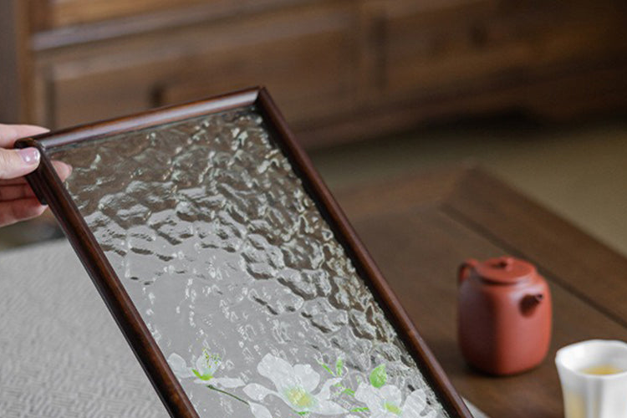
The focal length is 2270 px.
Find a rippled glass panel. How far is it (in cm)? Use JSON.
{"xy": [298, 378], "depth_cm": 137.1}
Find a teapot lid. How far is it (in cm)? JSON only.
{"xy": [506, 270], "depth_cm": 161.5}
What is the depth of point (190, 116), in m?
1.43
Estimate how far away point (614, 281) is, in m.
1.76
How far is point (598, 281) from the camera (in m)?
1.76
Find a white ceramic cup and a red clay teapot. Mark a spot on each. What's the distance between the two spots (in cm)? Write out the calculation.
White ceramic cup: pixel (600, 387), depth ≈ 149.6 cm
Red clay teapot: pixel (502, 315), depth ≈ 158.6 cm
Gap in the image plane ≈ 7.8 cm
Depth gap = 158.6 − 149.6 = 9.0 cm
Distance = √(gap in the image plane² + depth gap²) = √(7.8² + 9.0²) = 11.9 cm
